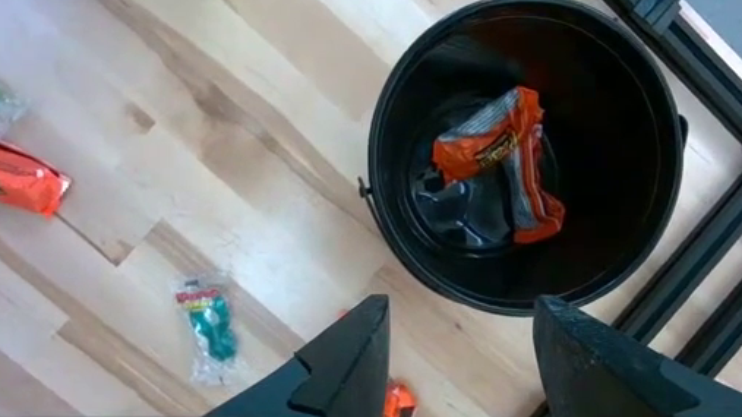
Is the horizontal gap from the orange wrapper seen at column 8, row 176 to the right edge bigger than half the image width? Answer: yes
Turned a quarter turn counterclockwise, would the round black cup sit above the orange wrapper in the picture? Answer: yes
